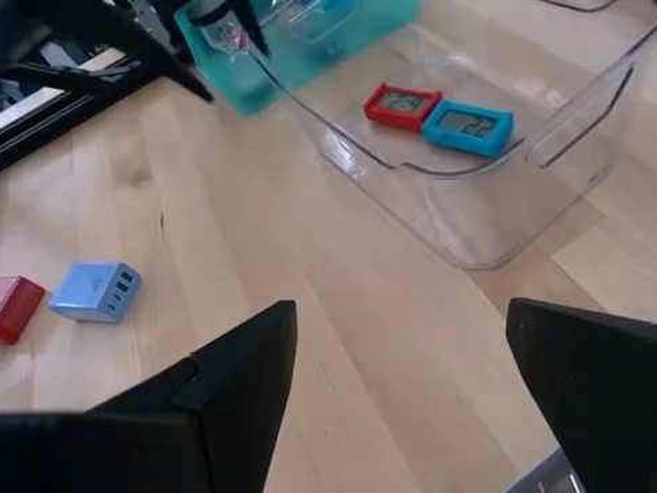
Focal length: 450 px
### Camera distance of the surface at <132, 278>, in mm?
395 mm

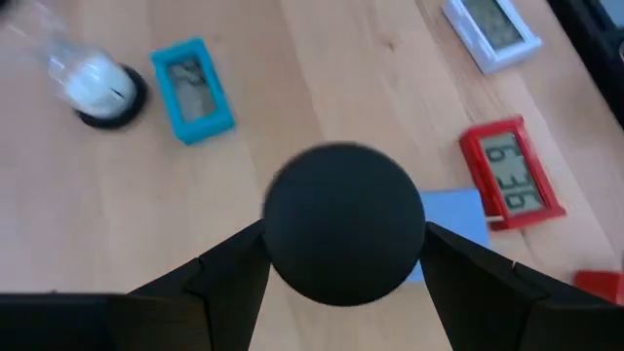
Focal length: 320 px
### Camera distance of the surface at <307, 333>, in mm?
171 mm

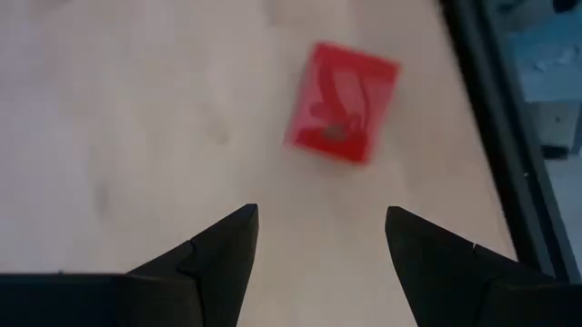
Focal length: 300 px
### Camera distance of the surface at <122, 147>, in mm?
189 mm

